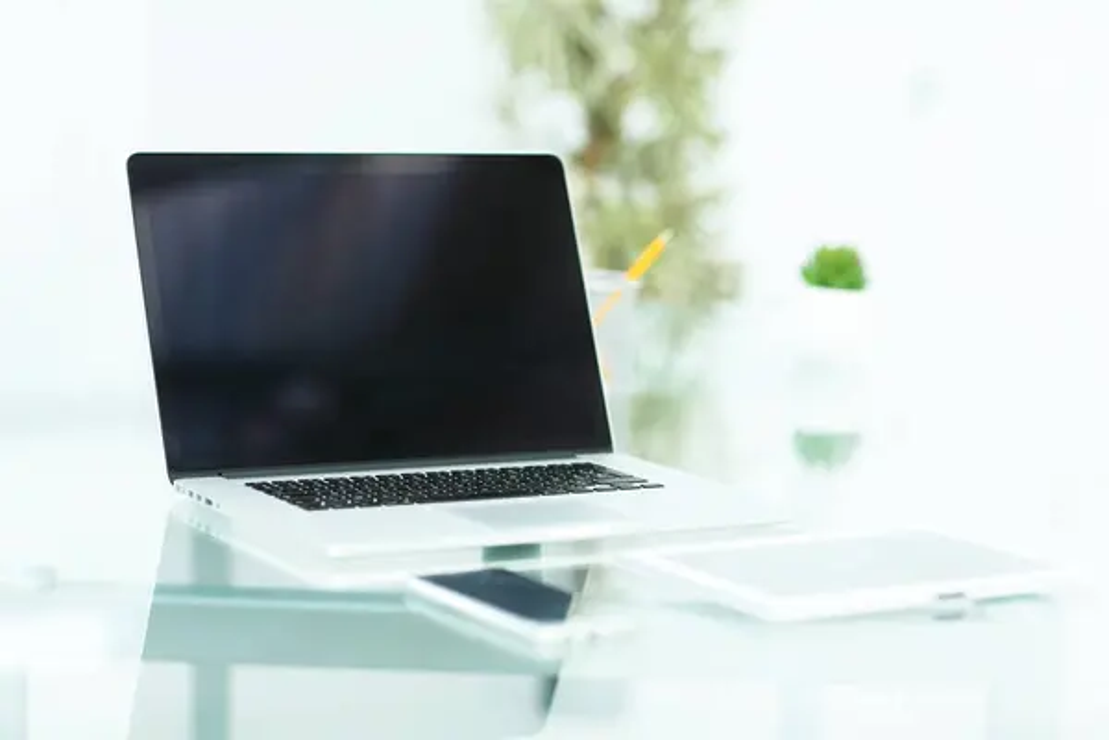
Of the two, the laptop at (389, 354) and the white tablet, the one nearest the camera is the white tablet.
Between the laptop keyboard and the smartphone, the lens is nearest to the smartphone.
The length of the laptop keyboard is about 0.27 metres.
